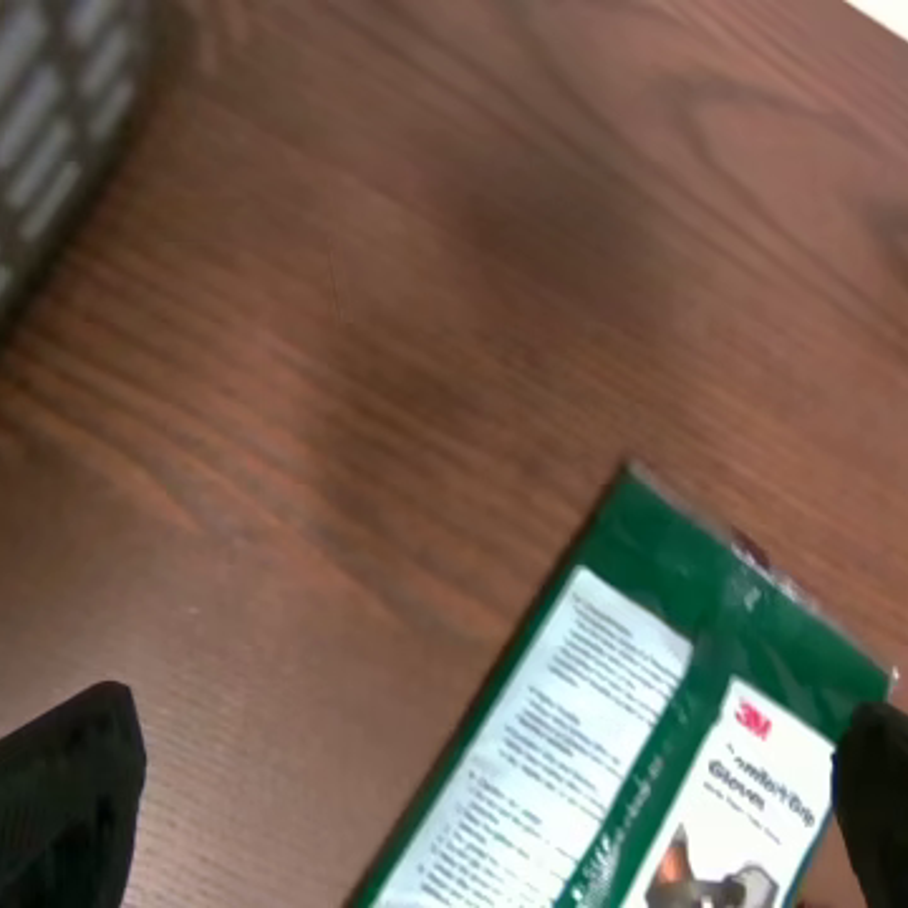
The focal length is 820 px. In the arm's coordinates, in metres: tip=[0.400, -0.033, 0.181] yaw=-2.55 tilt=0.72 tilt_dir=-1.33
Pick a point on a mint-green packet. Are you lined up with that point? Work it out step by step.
Mint-green packet: pixel (566, 757)
Going straight down, the gripper lands at: (328, 671)
Gap right in the image ≈ 0.078 m
Gap up in the image ≈ -0.028 m
Image right, in the arm's axes = (cos(yaw), sin(yaw)) = (cos(-2.55), sin(-2.55)) = (-0.830, -0.558)
Image up, in the arm's axes = (-sin(yaw), cos(yaw)) = (0.558, -0.830)
Move = gap right × image right + gap up × image up = 0.078 × (-0.830, -0.558) + (-0.028) × (0.558, -0.830) = (-0.080, -0.020) m
Goal = tip + move = (0.400, -0.033) + (-0.080, -0.020) = (0.320, -0.053) m
Distance to move = √((-0.080)² + (-0.020)²) = 0.082 m
Lined up (within 0.02 m)? 0.082 ≥ 0.02, so no
